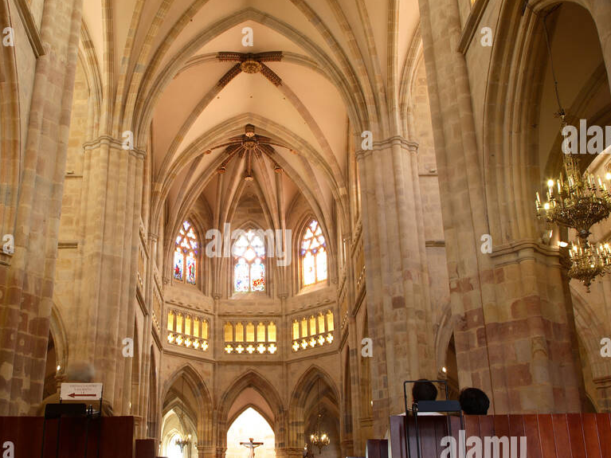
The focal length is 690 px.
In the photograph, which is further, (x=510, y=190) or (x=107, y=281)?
(x=107, y=281)

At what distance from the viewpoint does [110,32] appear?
18.8 meters

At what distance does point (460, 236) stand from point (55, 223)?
6.21 metres

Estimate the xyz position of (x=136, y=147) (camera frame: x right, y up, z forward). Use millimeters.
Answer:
(-4741, 2267, 19233)

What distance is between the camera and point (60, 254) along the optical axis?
17.6m

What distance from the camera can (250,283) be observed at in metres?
32.5

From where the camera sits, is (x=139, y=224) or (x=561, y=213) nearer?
(x=561, y=213)

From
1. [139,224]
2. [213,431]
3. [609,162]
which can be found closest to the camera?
[609,162]

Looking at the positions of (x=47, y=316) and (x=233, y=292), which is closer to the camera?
(x=47, y=316)

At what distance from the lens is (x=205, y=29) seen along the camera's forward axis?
2152 centimetres

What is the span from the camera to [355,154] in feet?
67.2

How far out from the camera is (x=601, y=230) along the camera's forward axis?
16.3 metres

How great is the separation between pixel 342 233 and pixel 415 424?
68.7ft

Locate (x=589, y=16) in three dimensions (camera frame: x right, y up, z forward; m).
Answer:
(4.31, 3.22, 11.23)

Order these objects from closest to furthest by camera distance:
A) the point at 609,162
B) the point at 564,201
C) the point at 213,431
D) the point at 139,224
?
the point at 564,201 < the point at 609,162 < the point at 139,224 < the point at 213,431

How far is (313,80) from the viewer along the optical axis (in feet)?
80.3

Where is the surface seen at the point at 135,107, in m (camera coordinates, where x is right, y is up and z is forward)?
(-4.81, 3.40, 19.41)

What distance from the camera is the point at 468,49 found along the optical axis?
1179 cm

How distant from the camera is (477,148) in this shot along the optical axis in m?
11.0

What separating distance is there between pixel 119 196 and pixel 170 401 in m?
17.0

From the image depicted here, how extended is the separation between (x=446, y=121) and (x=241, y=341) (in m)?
20.9

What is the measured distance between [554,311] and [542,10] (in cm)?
424

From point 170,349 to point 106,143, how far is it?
39.9 ft
